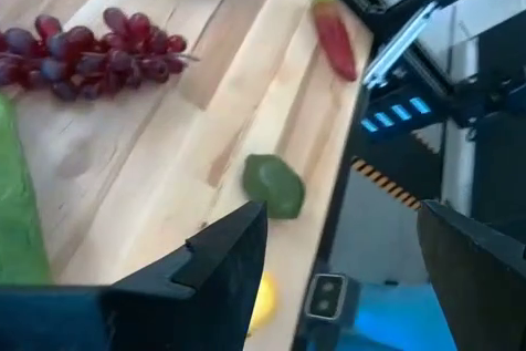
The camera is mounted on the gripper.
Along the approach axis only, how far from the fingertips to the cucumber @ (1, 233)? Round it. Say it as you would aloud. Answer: Eight centimetres.
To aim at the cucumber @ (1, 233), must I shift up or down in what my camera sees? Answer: Down.
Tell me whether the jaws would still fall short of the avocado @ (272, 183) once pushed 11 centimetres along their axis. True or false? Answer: True.
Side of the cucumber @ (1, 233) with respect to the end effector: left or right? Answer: Left.
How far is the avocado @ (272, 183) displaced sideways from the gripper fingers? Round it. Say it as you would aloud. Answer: Left five centimetres.
